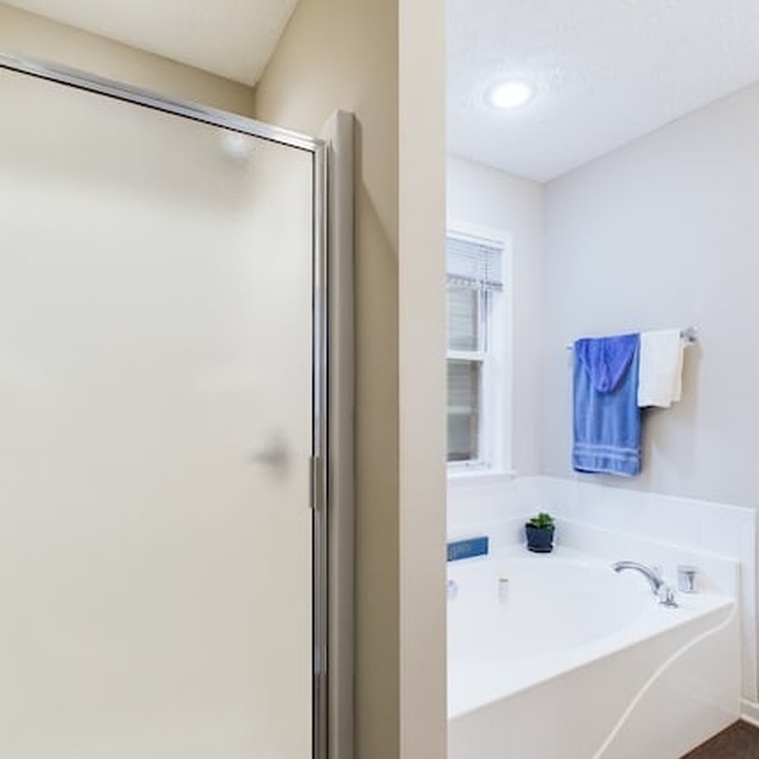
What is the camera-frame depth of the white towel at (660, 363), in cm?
216.2
